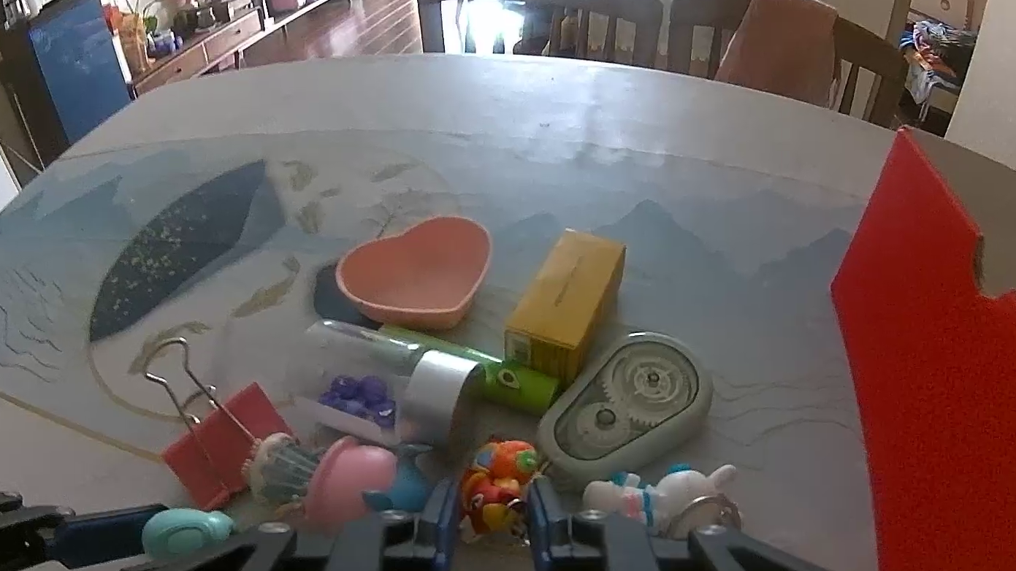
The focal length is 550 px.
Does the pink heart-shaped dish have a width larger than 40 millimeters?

yes

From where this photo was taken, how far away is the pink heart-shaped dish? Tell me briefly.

250 millimeters, roughly.

